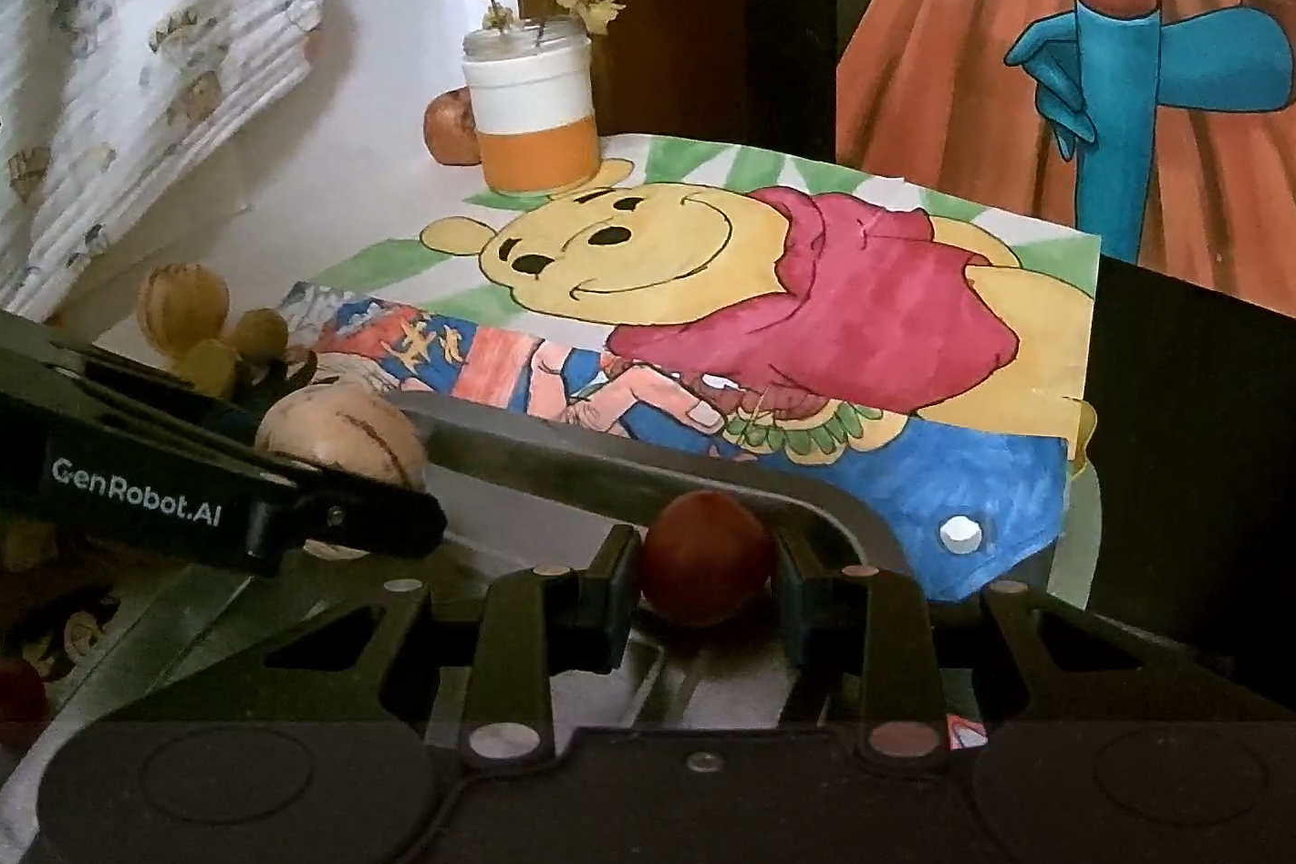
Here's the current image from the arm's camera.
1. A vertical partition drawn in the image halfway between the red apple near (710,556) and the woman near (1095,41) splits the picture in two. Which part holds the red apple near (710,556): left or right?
left
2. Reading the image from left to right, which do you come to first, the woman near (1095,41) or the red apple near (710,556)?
the red apple
